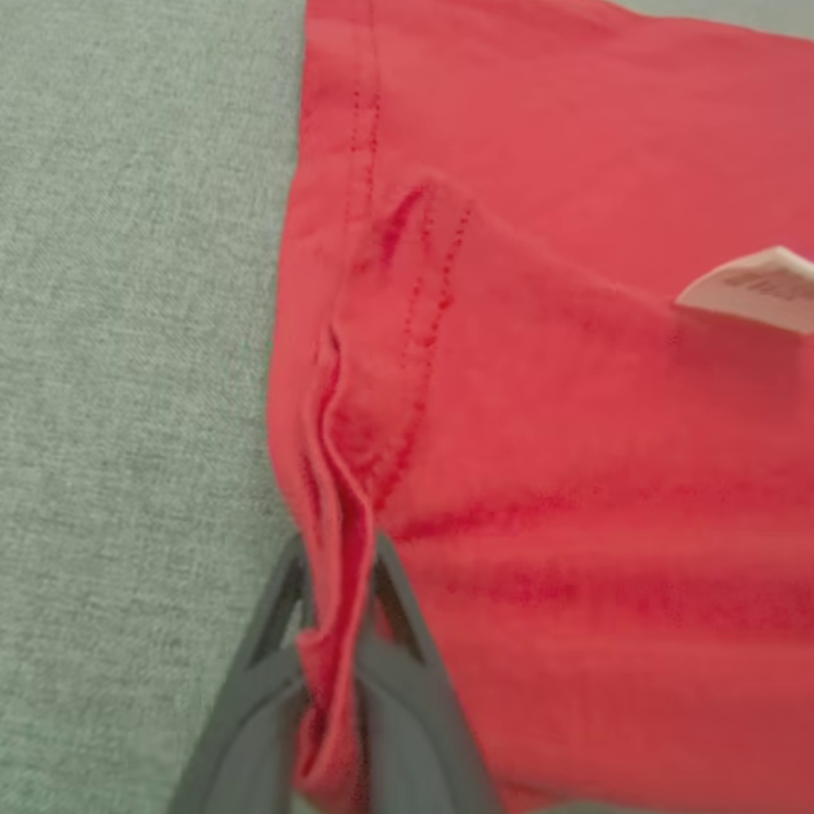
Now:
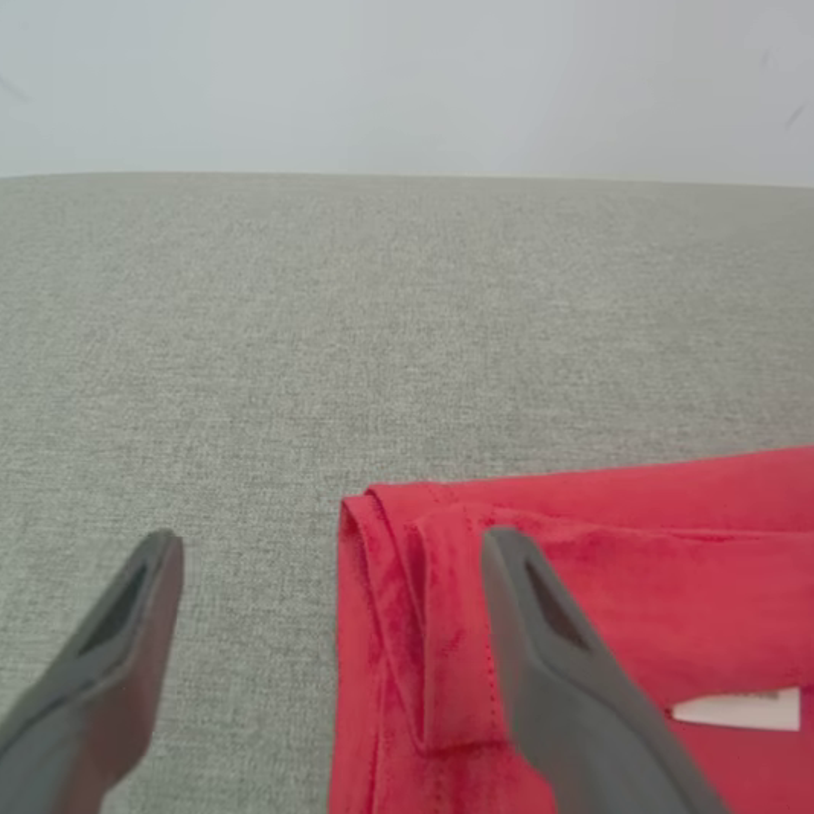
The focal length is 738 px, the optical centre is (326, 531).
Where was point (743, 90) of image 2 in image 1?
out of view
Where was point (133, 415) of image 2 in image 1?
[97, 32]
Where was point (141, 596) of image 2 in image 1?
on the gripper
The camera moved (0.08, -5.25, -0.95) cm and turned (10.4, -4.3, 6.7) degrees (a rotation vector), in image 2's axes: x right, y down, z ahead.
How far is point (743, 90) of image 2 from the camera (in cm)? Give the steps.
In image 1: out of view, so can't triangulate
Depth by eye ≈ 50.8 cm
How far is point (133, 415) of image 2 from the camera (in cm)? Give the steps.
In image 1: (97, 32)
Lens distortion: too large to triangulate
Depth by eye ≈ 22.5 cm
